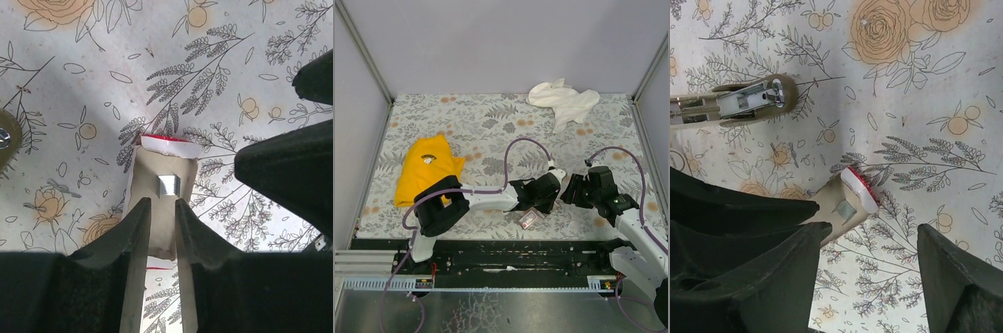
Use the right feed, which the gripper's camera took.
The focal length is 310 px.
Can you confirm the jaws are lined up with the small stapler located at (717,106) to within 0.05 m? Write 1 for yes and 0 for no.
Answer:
0
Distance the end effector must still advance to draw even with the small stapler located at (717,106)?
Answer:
0.113 m
